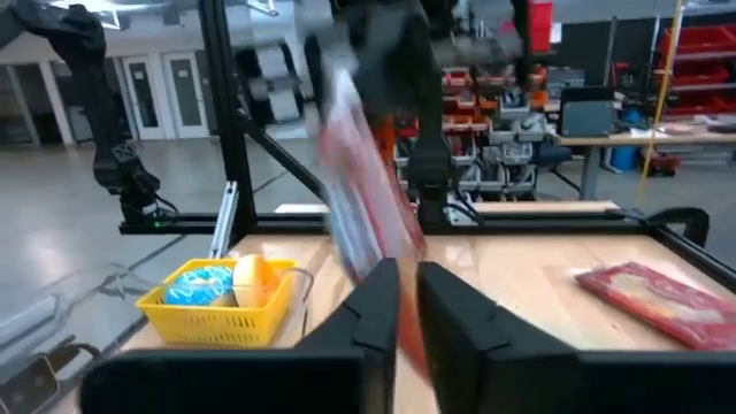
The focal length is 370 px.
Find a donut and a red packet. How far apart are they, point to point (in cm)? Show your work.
Donut: at (200, 288), depth ≈ 41.2 cm
Red packet: at (685, 312), depth ≈ 39.9 cm
Gap across the image ≈ 53.3 cm
Depth gap = 41.2 − 39.9 = 1.3 cm
Distance = √(gap across the image² + depth gap²) = √(53.3² + 1.3²) = 53.3 cm
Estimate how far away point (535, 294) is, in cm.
47.2
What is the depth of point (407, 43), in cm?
20.4
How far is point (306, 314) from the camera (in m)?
0.460
